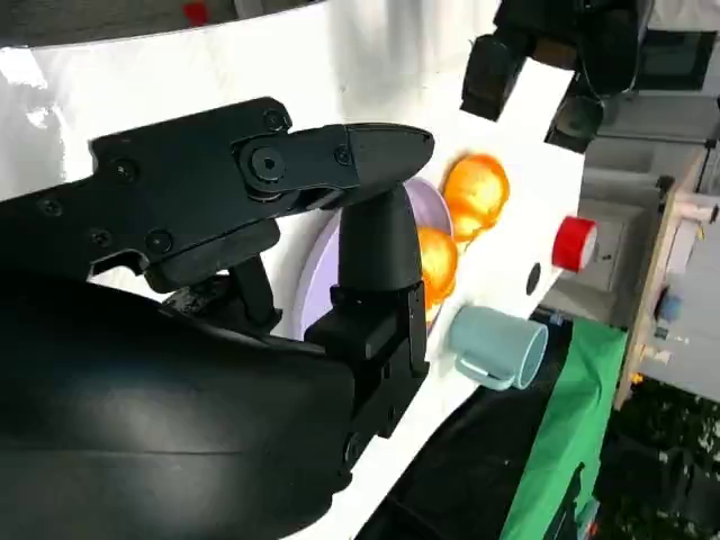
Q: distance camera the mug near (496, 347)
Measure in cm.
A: 49.2
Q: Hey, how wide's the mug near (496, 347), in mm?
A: 117
